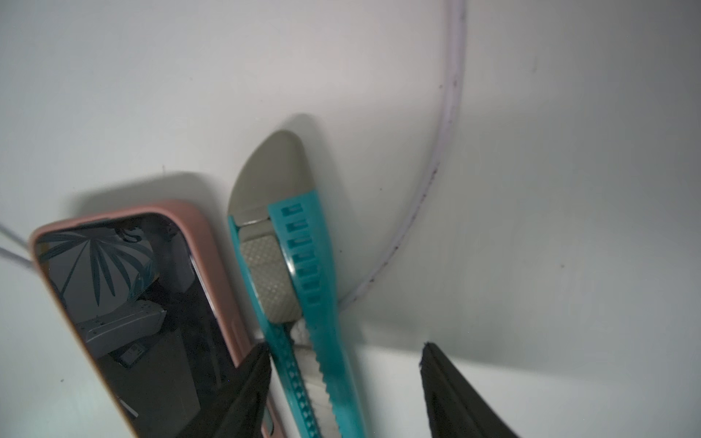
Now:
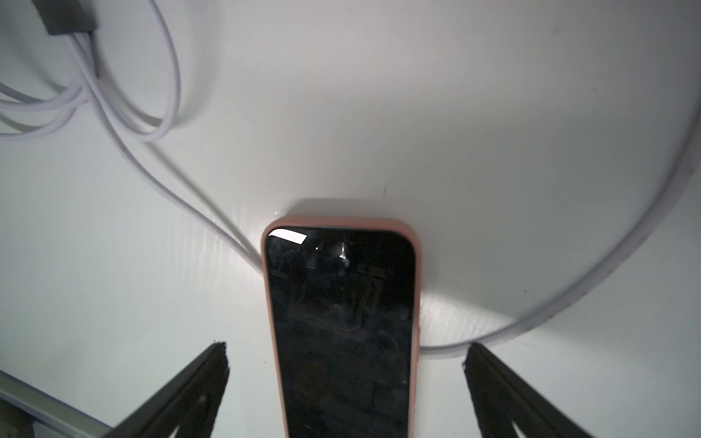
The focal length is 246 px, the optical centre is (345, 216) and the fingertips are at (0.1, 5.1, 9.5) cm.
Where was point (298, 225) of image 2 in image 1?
[59, 228]
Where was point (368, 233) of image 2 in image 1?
[129, 220]
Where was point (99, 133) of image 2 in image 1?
out of view
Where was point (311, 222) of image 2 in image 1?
[72, 222]
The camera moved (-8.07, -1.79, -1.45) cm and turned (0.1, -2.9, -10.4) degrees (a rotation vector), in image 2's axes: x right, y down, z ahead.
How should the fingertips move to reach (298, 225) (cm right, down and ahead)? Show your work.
Match in image 1: (59, 228)
Lens distortion: small
Corrected for the turn = (59, 228) rotated by (-0.1, 2.9, 10.4) degrees = (89, 180)
Parallax in x = 89 - 298 = -209 px
Pixels from centre = 89 - 345 = -256 px
Depth = (focal length * move right - pixels from centre * move ahead) / parallax = (246 * (-8.07) - (-256) * (-1.45)) / (-209) = (-1985.22 - 371.2) / (-209) = -2356.42 / (-209) = 11.3 cm
Right of the camera = (x - centre x) * depth / focal length = (298 - 345) * 11.3 / 246 = -2.2 cm
Down from the camera = (y - centre y) * depth / focal length = (225 - 216) * 11.3 / 246 = 0.4 cm
Offset = (right, down, depth) - fingertips = (-2.2, 0.4, 11.3) - (0.1, 5.1, 9.5) = (-2.3, -4.7, 1.8) cm
Would closing now pinch that exact spot? no
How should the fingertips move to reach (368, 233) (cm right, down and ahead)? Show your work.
Match in image 1: (129, 220)
Lens distortion: small
Corrected for the turn = (129, 220) rotated by (-0.1, 2.9, 10.4) degrees = (153, 184)
Parallax in x = 153 - 368 = -215 px
Pixels from centre = 153 - 345 = -192 px
Depth = (focal length * move right - pixels from centre * move ahead) / parallax = (246 * (-8.07) - (-192) * (-1.45)) / (-215) = (-1985.22 - 278.4) / (-215) = -2263.62 / (-215) = 10.5 cm
Right of the camera = (x - centre x) * depth / focal length = (368 - 345) * 10.5 / 246 = 1.0 cm
Down from the camera = (y - centre y) * depth / focal length = (233 - 216) * 10.5 / 246 = 0.7 cm
Offset = (right, down, depth) - fingertips = (1.0, 0.7, 10.5) - (0.1, 5.1, 9.5) = (0.9, -4.4, 1.0) cm
Would closing now pinch that exact spot? no
